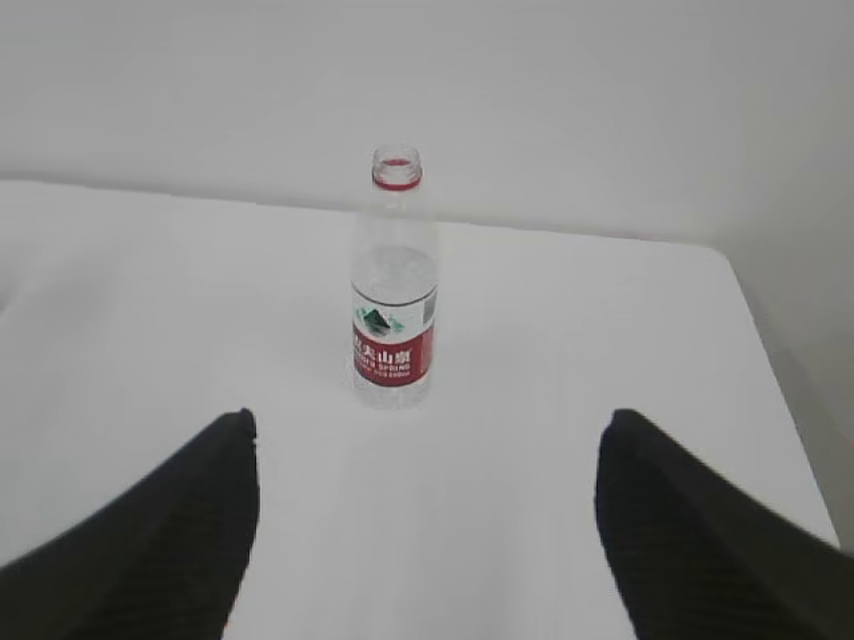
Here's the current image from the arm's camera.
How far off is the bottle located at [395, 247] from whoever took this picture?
42.6 centimeters.
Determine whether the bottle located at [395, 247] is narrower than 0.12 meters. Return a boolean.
True
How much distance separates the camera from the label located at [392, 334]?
45.8 centimeters.
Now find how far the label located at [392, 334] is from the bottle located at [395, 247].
6.7 centimeters.
